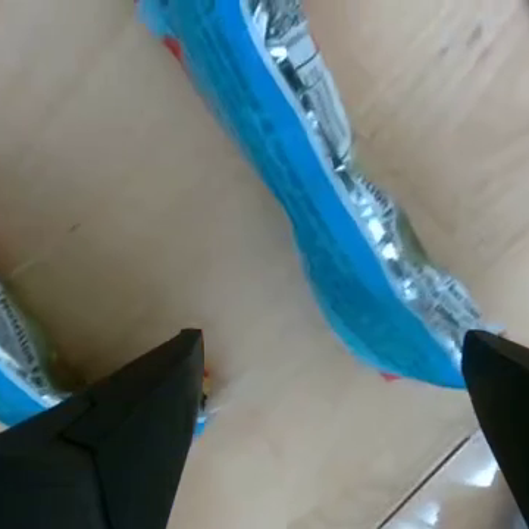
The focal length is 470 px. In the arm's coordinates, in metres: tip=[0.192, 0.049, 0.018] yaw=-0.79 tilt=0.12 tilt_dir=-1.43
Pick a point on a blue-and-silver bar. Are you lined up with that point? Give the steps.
Blue-and-silver bar: pixel (322, 234)
Where the gripper would land: (326, 322)
Gap right in the picture ≈ -0.002 m
Gap up in the picture ≈ 0.025 m
Picture right, in the arm's axes = (cos(yaw), sin(yaw)) = (cos(-0.79), sin(-0.79)) = (0.704, -0.710)
Picture up, in the arm's axes = (-sin(yaw), cos(yaw)) = (0.710, 0.704)
Move = gap right × picture right + gap up × picture up = -0.002 × (0.704, -0.710) + 0.025 × (0.710, 0.704) = (0.016, 0.019) m
New position = tip + move = (0.192, 0.049) + (0.016, 0.019) = (0.208, 0.068) m
Length of the move = √(0.016² + 0.019²) = 0.025 m
Lined up (within 0.02 m)? 0.025 ≥ 0.02, so no
